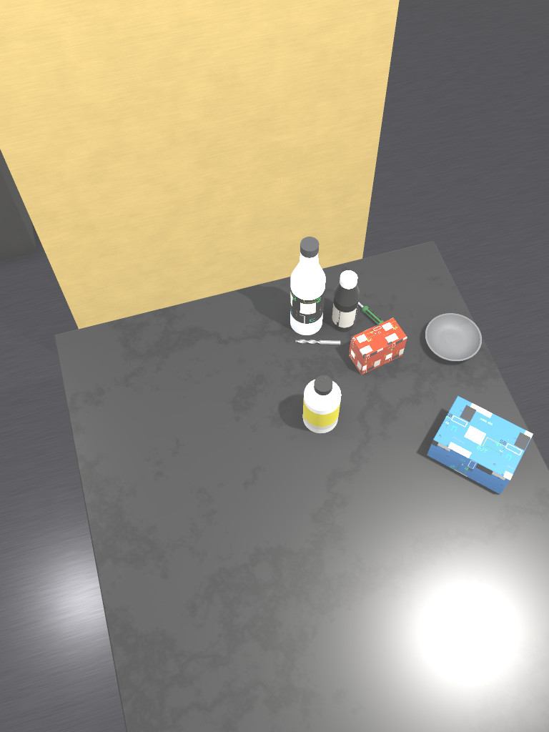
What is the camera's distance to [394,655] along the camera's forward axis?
115.3 cm

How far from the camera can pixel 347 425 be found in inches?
52.70

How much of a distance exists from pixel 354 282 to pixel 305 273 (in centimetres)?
9.0

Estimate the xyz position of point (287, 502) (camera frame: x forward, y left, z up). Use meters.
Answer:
(1.271, -0.022, -0.225)

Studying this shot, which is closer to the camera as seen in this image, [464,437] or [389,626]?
[389,626]

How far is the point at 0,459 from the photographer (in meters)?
2.116

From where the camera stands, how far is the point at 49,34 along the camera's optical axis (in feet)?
4.208

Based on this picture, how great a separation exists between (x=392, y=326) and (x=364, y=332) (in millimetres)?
51

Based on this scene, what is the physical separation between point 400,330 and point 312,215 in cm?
62.4

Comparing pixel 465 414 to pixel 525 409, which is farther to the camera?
pixel 525 409

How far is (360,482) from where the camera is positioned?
128.8 centimetres

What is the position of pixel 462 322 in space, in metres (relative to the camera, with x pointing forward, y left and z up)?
(1.422, -0.345, 0.081)

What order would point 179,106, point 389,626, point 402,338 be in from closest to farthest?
point 389,626
point 402,338
point 179,106

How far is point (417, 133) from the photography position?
8.863ft

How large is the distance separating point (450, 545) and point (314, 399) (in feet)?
1.041

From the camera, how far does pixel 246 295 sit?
1475mm

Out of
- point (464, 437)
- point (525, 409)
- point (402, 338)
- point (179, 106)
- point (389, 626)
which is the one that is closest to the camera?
point (389, 626)

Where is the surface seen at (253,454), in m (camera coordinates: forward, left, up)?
(1.314, 0.036, -0.150)

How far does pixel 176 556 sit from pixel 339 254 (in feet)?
3.512

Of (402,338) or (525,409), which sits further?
(525,409)

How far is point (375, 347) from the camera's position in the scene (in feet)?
4.393

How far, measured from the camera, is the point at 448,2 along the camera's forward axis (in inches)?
120.01

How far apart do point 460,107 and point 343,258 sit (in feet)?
3.444
